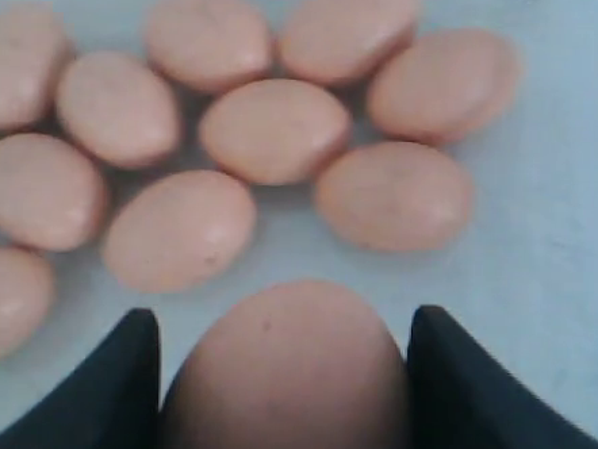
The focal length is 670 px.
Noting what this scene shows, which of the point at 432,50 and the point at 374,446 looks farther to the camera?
the point at 432,50

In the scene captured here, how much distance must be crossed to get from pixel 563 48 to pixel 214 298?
0.180 m

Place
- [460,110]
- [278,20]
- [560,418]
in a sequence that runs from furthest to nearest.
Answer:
1. [278,20]
2. [460,110]
3. [560,418]

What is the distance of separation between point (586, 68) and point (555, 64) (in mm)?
12

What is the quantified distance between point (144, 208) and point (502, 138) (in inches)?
5.82

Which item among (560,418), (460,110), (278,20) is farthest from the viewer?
(278,20)

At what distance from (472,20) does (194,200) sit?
0.482 ft

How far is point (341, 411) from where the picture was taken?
102 millimetres

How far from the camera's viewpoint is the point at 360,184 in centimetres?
23.6

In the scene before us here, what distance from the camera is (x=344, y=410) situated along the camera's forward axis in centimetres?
10.2

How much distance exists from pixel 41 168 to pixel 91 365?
0.174 meters

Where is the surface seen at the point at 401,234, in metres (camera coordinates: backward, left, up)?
(-0.233, -0.035, -0.003)

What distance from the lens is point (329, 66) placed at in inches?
9.90

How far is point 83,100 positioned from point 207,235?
0.074 m

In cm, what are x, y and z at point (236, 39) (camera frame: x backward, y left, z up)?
(-25.3, 2.4, 7.1)

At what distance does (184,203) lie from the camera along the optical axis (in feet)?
0.786

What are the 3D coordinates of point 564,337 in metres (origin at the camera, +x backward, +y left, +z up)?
(-0.259, -0.100, -0.042)

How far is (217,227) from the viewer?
0.238m

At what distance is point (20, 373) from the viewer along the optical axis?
28.2 centimetres

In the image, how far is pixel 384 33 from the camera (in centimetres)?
24.8

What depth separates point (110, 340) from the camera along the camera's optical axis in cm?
10.3

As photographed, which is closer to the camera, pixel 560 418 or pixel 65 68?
pixel 560 418
